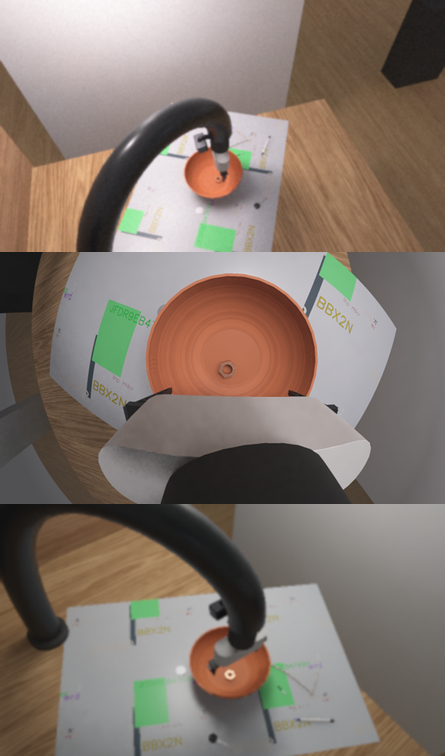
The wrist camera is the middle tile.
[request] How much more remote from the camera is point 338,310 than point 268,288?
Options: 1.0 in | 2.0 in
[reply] 2.0 in
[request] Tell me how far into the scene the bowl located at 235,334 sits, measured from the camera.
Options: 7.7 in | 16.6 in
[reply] 7.7 in
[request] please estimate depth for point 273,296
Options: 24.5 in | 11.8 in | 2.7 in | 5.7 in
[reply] 5.7 in
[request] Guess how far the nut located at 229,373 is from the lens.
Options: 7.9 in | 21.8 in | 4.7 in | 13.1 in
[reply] 7.9 in
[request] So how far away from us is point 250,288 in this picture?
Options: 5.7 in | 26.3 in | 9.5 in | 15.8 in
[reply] 5.7 in
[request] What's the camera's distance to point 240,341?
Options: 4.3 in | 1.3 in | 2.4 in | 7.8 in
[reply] 7.8 in
